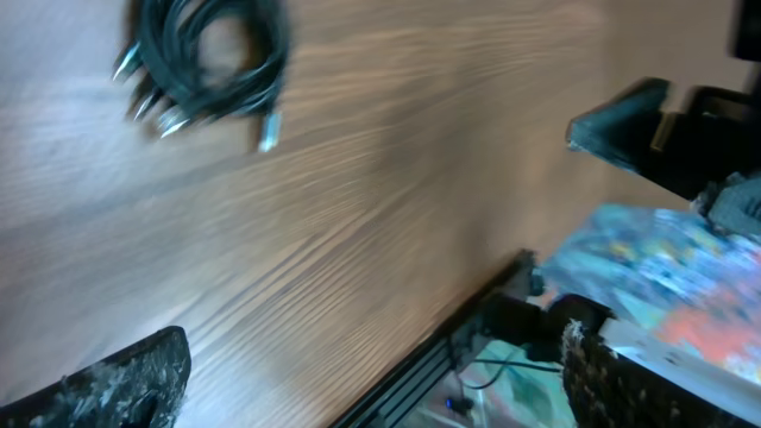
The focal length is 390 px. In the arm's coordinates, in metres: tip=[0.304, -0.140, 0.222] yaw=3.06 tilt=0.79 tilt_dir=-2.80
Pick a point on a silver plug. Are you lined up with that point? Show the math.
Silver plug: at (131, 61)
Where the gripper would land, going straight down: (151, 220)
Offset right in the picture ≈ -0.004 m
Offset up in the picture ≈ 0.106 m
Picture right, in the arm's axes = (cos(yaw), sin(yaw)) = (cos(3.06), sin(3.06)) = (-0.997, 0.082)
Picture up, in the arm's axes = (-sin(yaw), cos(yaw)) = (-0.082, -0.997)
Move = offset right * picture right + offset up * picture up = -0.004 * (-0.997, 0.082) + 0.106 * (-0.082, -0.997) = (-0.005, -0.106) m
Goal = tip + move = (0.304, -0.140) + (-0.005, -0.106) = (0.299, -0.246) m
Length of the move = sqrt((-0.005)^2 + (-0.106)^2) = 0.106 m
Lined up (within 0.02 m)? 0.106 >= 0.02, so no
